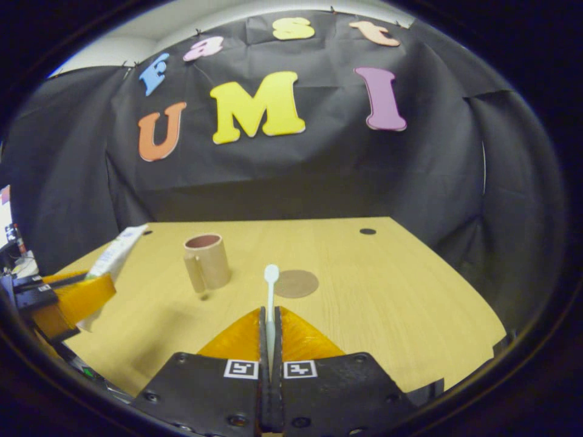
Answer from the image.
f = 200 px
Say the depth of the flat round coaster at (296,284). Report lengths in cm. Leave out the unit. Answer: 34.6
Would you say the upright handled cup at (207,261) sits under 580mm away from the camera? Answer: yes
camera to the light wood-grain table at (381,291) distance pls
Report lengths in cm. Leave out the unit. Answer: 30.1
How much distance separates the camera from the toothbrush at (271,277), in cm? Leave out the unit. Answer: 16.3
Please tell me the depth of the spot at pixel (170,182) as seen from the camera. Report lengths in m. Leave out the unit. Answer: 0.739
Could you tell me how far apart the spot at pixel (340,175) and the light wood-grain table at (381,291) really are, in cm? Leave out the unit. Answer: 47.4
